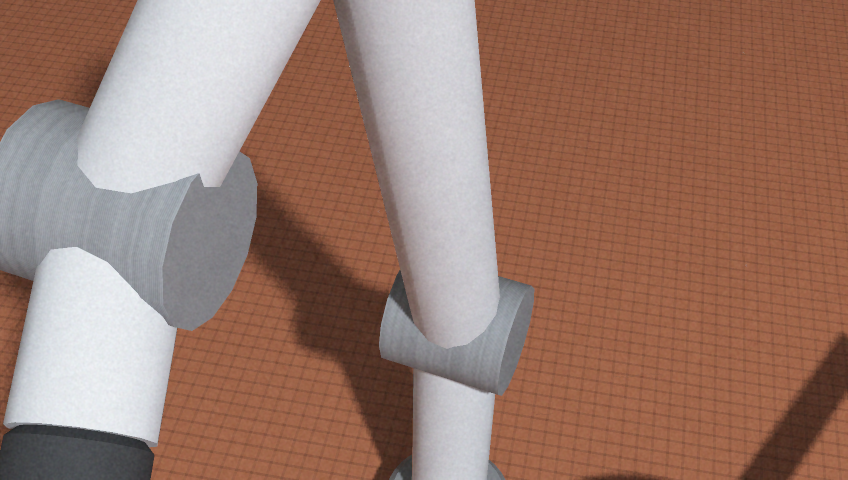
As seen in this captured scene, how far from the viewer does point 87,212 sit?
32.7 centimetres

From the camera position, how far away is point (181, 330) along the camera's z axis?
2.702 ft

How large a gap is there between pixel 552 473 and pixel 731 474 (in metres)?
0.118

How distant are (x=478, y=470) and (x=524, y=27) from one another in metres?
0.586

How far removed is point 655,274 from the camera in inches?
34.36

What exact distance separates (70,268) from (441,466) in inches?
13.54

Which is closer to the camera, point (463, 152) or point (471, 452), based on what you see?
point (463, 152)

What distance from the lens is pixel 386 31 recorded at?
0.342 m

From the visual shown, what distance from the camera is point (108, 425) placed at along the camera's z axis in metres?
0.317

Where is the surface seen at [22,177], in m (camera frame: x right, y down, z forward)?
(-0.118, -0.018, 0.332)

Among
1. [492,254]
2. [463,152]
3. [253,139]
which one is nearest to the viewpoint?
[463,152]

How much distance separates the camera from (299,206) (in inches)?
36.28

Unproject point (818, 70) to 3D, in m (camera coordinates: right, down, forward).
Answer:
(0.375, -0.161, 1.070)

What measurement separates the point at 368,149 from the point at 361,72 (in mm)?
606

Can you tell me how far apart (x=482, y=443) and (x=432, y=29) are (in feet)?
1.097

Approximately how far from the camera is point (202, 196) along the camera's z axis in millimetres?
333

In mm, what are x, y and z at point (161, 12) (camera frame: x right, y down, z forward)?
(-70, -61, 301)

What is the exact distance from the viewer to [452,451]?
619mm

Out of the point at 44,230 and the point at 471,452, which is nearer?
the point at 44,230

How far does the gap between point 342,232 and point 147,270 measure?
0.577 m

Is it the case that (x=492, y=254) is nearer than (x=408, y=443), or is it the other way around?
(x=492, y=254)

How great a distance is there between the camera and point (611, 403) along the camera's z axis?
0.783 m

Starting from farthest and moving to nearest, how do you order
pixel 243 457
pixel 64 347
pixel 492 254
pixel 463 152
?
pixel 243 457
pixel 492 254
pixel 463 152
pixel 64 347
